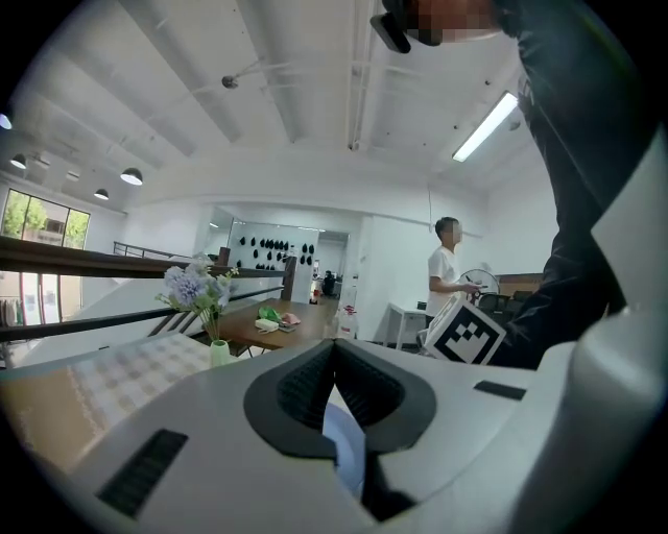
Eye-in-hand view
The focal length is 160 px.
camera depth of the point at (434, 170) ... 8.3 ft
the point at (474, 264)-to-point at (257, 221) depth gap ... 7.2 ft
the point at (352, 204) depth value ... 8.4 ft
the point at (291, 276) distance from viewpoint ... 8.3 ft
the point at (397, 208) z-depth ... 8.4 ft
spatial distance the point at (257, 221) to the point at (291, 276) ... 10.4 ft
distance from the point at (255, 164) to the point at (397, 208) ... 9.5 ft
